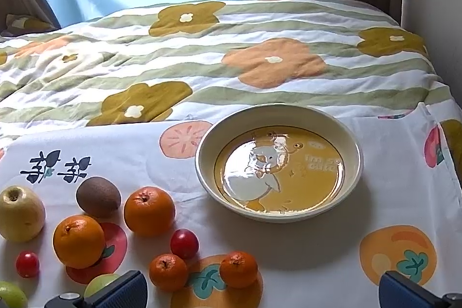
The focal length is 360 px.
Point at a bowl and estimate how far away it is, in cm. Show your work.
Position in the image: (270, 162)
Edges: (195, 163), (362, 163)
Size in pixels = 362 - 195 = 167 px
True size ≈ 20.0 cm
Depth = focal length · true size / size in pixels = 360 · 20.0 / 167 = 43.1 cm
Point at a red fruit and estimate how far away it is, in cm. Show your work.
Position in the image: (183, 243)
Edges: (172, 237), (198, 250)
Size in pixels = √((198 - 172)² + (250 - 237)²) = 29 px
True size ≈ 3.2 cm
Depth = focal length · true size / size in pixels = 360 · 3.2 / 29 = 39.7 cm
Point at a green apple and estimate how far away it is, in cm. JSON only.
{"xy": [8, 292], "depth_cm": 31.1}
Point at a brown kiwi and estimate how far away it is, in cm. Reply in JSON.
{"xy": [97, 195], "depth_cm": 41.0}
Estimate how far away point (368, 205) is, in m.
0.422
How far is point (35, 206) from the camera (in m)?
0.392
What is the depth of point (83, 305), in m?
0.091
